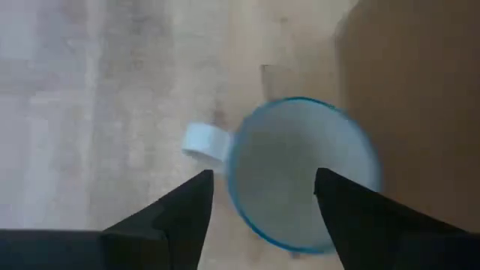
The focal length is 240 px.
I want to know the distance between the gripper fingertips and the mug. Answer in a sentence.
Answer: The gap from the gripper tips to the mug is around 2.2 inches.
